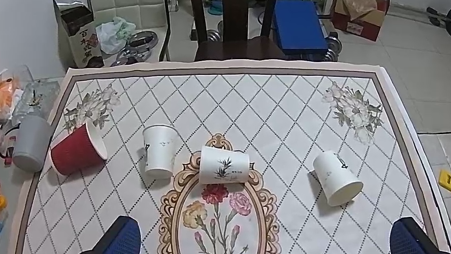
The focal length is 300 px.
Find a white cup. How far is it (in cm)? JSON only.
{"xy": [341, 185], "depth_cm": 51.7}
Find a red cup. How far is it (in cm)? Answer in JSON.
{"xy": [80, 150], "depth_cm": 51.5}
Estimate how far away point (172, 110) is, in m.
0.68
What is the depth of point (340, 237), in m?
0.53
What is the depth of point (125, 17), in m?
1.34
